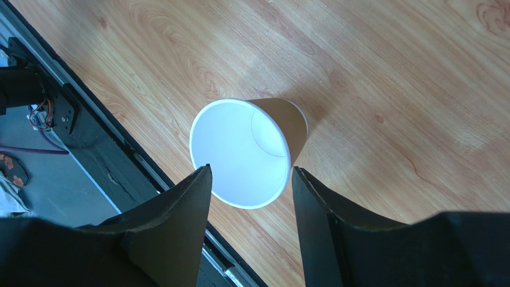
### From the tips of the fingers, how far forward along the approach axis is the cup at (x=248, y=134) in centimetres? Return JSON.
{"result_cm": 10.0}

